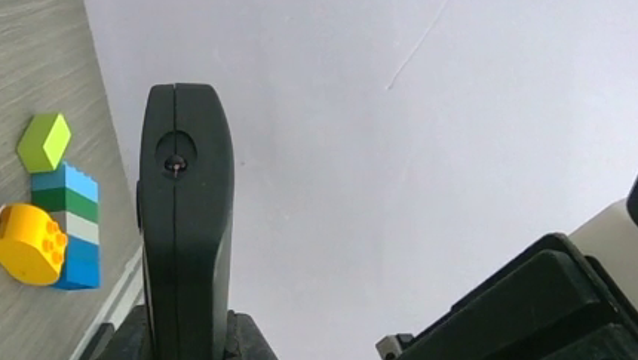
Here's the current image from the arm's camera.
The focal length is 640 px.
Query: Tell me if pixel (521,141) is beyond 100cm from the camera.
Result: Nope.
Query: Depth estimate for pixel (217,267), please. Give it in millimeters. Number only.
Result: 89
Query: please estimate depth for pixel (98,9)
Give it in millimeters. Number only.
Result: 689
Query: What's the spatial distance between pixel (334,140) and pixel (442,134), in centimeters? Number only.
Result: 11.8
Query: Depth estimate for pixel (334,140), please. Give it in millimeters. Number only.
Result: 755
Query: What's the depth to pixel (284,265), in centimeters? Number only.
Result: 80.6
